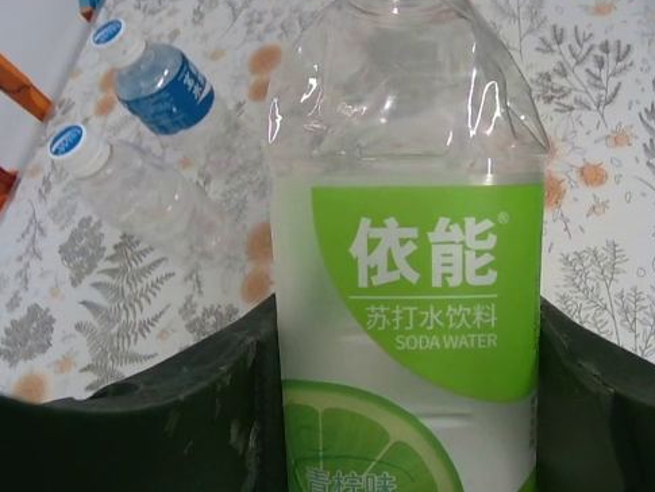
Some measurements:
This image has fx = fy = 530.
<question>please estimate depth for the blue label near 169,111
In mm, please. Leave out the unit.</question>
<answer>425</answer>
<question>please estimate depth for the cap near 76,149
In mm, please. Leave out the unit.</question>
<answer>336</answer>
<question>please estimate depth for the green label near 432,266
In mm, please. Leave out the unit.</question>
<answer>93</answer>
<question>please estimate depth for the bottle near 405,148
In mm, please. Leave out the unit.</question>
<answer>95</answer>
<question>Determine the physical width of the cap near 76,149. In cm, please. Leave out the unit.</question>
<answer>3.5</answer>
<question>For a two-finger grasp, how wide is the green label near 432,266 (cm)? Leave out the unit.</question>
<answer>3.8</answer>
